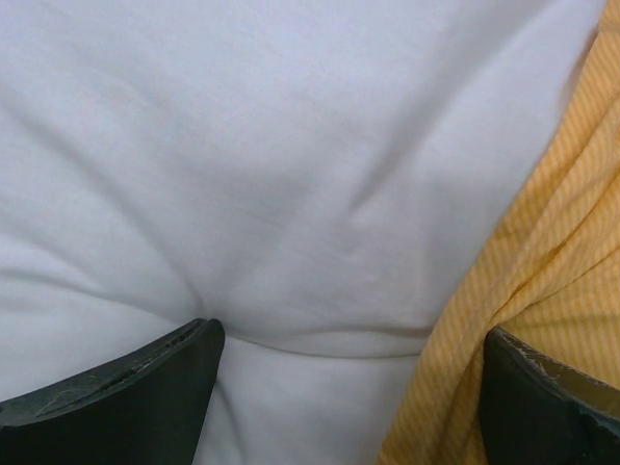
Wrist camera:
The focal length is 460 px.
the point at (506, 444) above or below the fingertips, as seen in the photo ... Below.
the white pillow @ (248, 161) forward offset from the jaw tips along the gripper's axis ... 3.0 cm.
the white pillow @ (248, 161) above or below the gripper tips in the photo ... Above.
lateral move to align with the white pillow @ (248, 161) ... Left by 2.5 cm.
